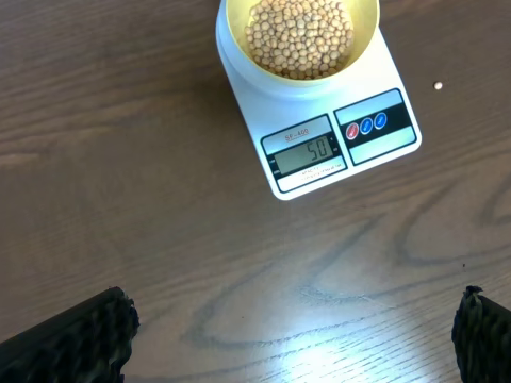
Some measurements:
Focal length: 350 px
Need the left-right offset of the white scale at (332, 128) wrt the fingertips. 3.2 centimetres to the right
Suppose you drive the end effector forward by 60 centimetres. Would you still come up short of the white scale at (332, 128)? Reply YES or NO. NO
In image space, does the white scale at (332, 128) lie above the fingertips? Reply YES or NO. YES
